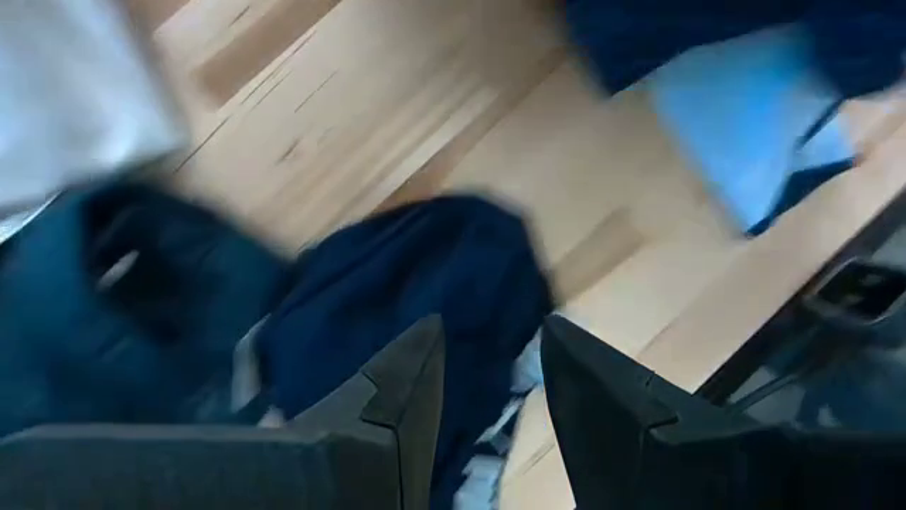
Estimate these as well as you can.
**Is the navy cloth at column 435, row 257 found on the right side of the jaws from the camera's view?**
Nope

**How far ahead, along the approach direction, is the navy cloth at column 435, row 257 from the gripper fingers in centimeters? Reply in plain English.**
Looks like 10.5 centimeters.

